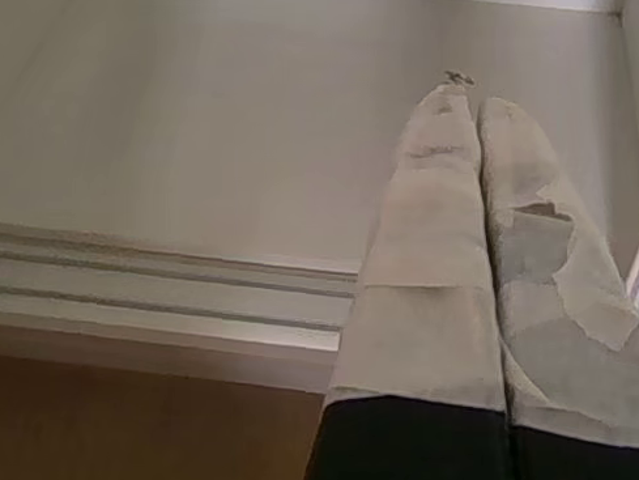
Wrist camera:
Depth check: which is nearer the camera, the point at [444, 45] or the point at [97, 257]?
Answer:
The point at [97, 257].
Does the point at [485, 16] appear deeper in the image than the point at [18, 348]? Yes or no?
Answer:
Yes.
Could you check which is nearer to the camera, the point at [148, 54] or the point at [118, 413]?
Answer:
The point at [118, 413].
How far into the scene is the point at [285, 158], counting from the camera? Use centimeters.
Answer:
94.6 cm.
The point at [485, 16] from the point at [18, 348], distance? Use centimeters.
Answer:
67.6 cm.
